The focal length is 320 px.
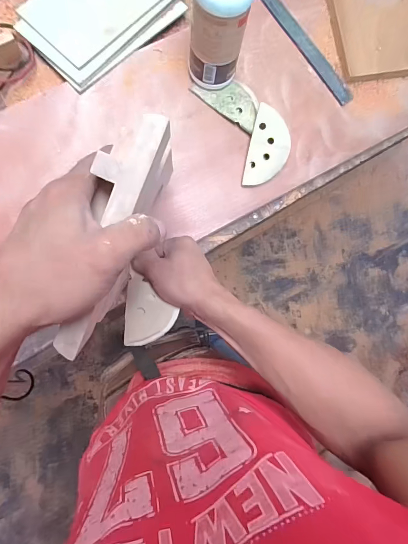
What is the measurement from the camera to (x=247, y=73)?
0.506 m

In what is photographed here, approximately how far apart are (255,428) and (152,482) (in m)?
0.098

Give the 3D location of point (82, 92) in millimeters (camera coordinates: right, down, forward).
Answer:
(-180, -267, 477)

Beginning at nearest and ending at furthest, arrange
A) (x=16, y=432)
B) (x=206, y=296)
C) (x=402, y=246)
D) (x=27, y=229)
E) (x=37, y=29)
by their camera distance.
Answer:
(x=27, y=229)
(x=206, y=296)
(x=37, y=29)
(x=16, y=432)
(x=402, y=246)

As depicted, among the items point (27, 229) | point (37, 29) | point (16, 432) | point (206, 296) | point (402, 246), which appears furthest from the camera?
point (402, 246)

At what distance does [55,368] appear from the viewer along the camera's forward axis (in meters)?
1.245

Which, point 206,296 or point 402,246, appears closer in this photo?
point 206,296

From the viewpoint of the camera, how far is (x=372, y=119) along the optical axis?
52.8cm

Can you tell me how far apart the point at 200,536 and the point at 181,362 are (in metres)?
0.309

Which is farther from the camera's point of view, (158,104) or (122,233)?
(158,104)

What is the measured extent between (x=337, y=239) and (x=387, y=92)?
2.973 feet

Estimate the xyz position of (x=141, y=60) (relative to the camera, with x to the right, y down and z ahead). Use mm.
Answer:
(-95, -323, 491)

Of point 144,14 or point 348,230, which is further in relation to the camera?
point 348,230

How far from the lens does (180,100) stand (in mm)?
493

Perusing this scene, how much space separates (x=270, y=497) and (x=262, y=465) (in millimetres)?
29

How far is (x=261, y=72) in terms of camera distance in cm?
50.6

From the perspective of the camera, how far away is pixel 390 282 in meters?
1.409

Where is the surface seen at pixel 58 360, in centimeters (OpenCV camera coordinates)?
(-55.8, 34.1, 123.4)

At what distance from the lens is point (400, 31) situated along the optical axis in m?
0.521

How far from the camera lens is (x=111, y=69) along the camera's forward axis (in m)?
0.485

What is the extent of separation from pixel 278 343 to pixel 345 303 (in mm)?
1185

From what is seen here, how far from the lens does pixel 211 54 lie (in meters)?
0.437

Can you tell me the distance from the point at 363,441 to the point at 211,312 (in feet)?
0.608
